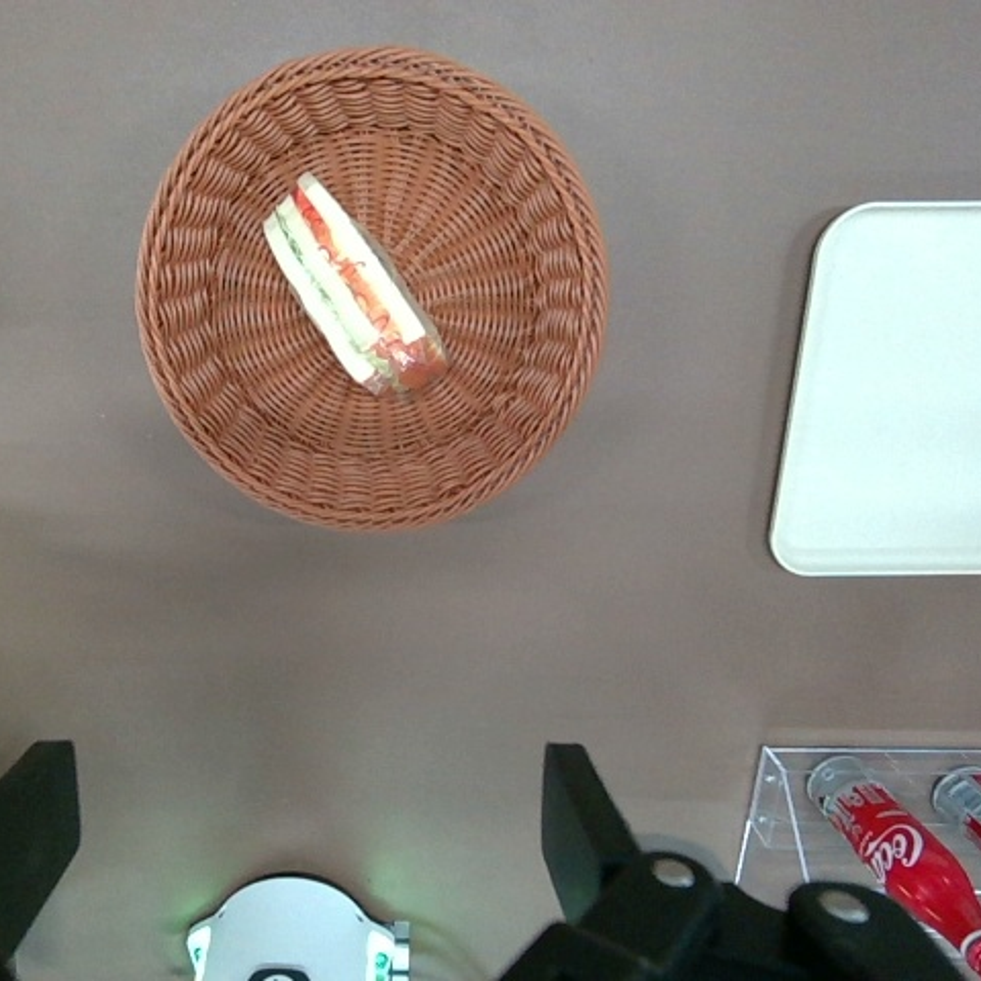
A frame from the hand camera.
how far ahead of the gripper tips is the basket at (503,287) along its axis
[A] 0.392 meters
[B] 1.560 meters
[C] 0.782 meters
[D] 0.197 meters
Answer: [A]
what's the side-to-side gap from the fingers to the basket at (503,287)
[A] right 0.100 meters
[B] left 0.100 meters
Answer: [A]
Report the basket at (503,287)'s offset above or below the gripper's aim line in the tool frame.
[A] down 0.132 meters
[B] up 0.132 meters
Answer: [B]
